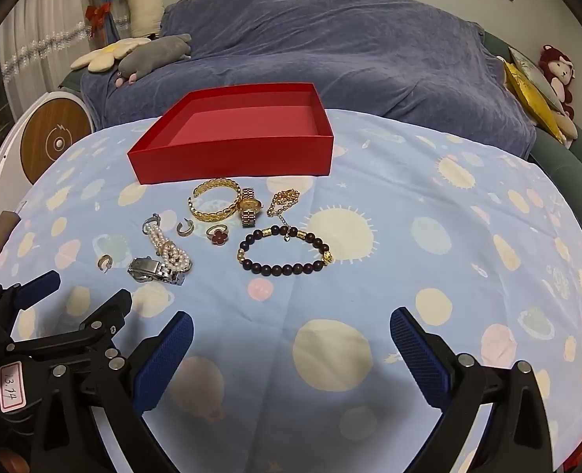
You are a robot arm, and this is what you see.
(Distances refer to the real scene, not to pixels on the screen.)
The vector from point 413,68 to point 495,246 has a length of 102.3 cm.
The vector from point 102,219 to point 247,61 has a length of 91.1 cm.
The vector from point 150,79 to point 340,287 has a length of 118.3 cm.
